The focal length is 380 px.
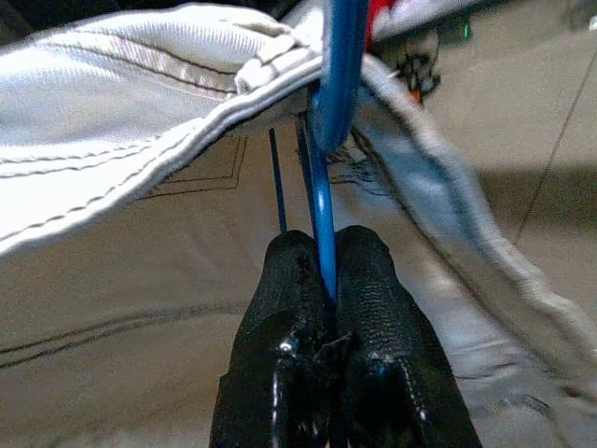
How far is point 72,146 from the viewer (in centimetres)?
9.7

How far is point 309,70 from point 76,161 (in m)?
0.065

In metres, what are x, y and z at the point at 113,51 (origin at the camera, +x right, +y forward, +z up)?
(-0.044, 0.086, 0.039)

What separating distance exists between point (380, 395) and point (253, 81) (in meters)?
0.065

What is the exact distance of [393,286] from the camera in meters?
0.069

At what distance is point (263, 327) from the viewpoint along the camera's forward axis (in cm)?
6.2

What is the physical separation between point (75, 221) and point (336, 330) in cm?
5.8

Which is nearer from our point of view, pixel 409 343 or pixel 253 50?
pixel 409 343

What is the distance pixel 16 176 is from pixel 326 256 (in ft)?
0.247

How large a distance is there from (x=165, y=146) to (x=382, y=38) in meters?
0.465

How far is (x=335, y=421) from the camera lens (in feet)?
0.206

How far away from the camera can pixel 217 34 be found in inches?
3.61

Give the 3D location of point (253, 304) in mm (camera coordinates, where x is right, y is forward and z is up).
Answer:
(-9, 69, -16)

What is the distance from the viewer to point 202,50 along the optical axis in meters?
0.094

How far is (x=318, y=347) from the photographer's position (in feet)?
0.204

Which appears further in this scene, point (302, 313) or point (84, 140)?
point (84, 140)

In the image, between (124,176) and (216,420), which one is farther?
(124,176)

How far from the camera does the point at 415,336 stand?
0.061 m

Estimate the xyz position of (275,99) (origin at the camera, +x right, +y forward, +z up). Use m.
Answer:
(-0.005, 0.078, 0.025)

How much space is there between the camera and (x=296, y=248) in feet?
0.252

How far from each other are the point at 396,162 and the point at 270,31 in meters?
0.045
